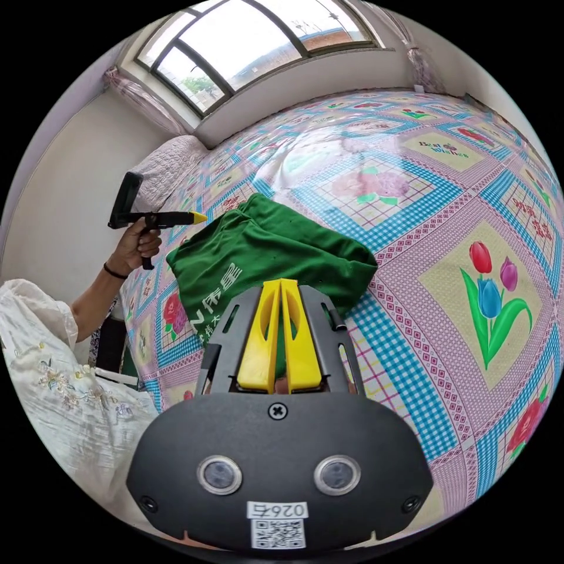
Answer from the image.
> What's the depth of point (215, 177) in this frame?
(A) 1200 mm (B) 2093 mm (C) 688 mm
C
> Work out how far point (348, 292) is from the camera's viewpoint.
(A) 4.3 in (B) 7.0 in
B
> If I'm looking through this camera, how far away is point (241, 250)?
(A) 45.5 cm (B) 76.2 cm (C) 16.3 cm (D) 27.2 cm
D
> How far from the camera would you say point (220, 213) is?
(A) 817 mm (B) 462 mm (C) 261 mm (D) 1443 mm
B
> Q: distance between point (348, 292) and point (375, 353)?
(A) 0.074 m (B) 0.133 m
A
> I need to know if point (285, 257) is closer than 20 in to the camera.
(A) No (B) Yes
B
